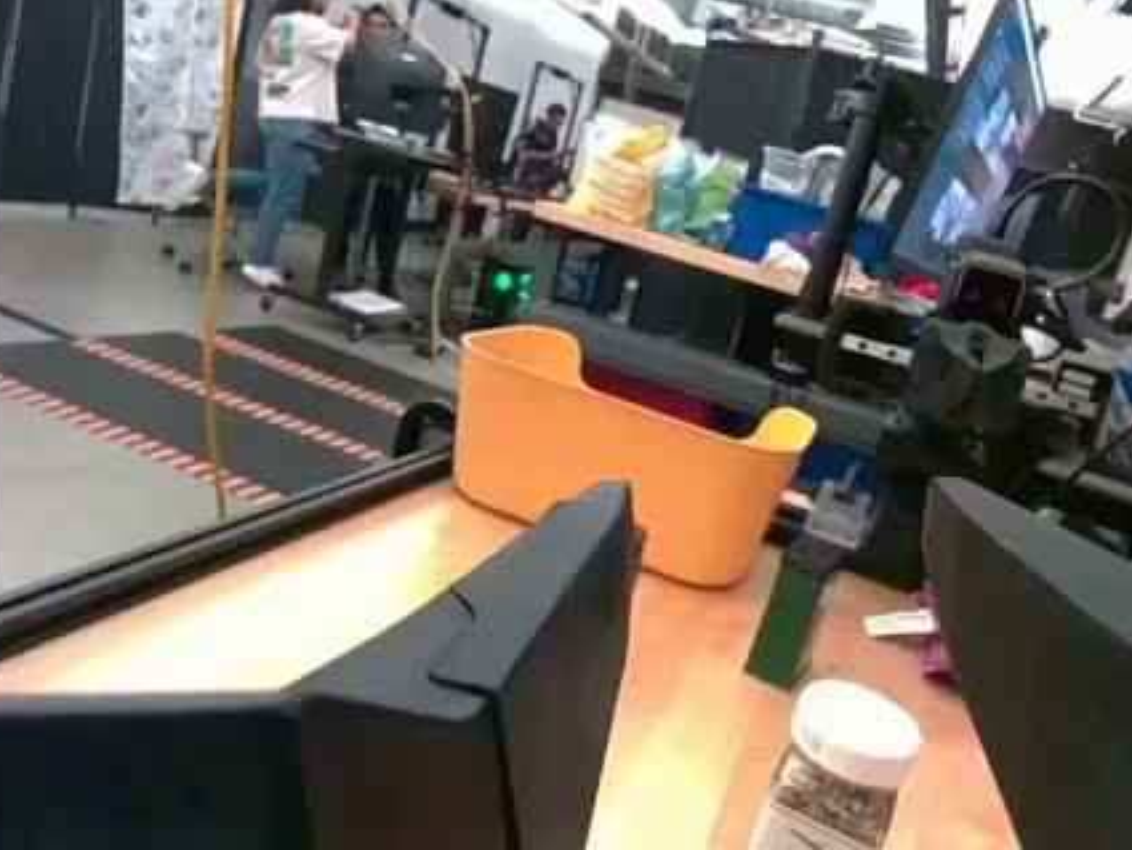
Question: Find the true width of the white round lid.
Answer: 1.7 inches

